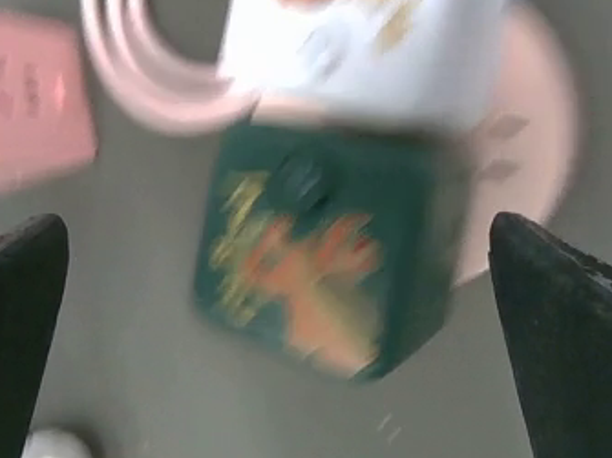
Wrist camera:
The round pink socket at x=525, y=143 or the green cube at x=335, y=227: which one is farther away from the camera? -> The round pink socket is deeper.
